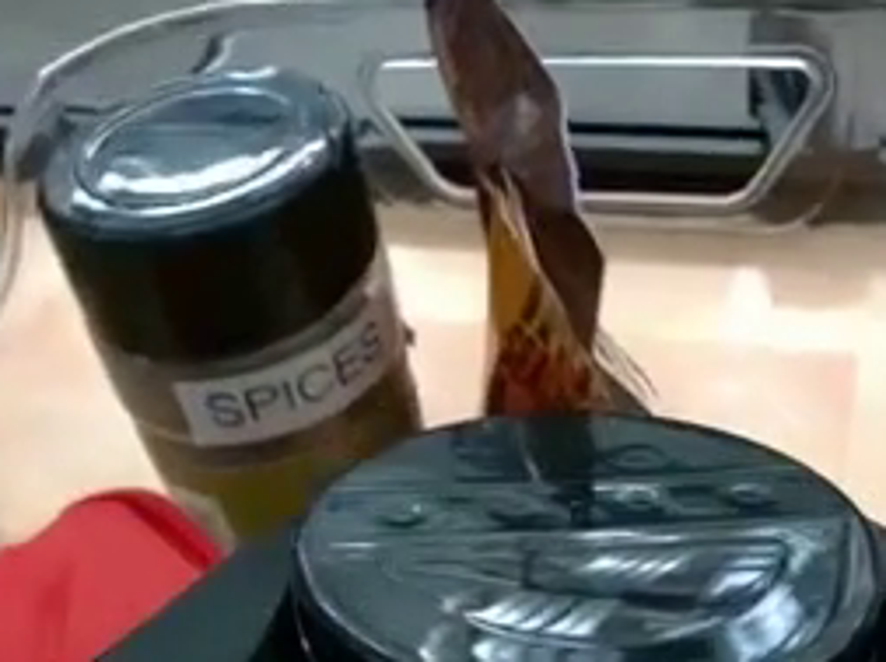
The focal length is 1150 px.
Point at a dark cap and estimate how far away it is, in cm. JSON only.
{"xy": [211, 218], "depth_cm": 14.4}
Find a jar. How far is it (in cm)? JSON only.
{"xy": [583, 579], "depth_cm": 8.2}
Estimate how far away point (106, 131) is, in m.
0.160
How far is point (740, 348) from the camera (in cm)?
27.3
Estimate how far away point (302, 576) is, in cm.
8.4
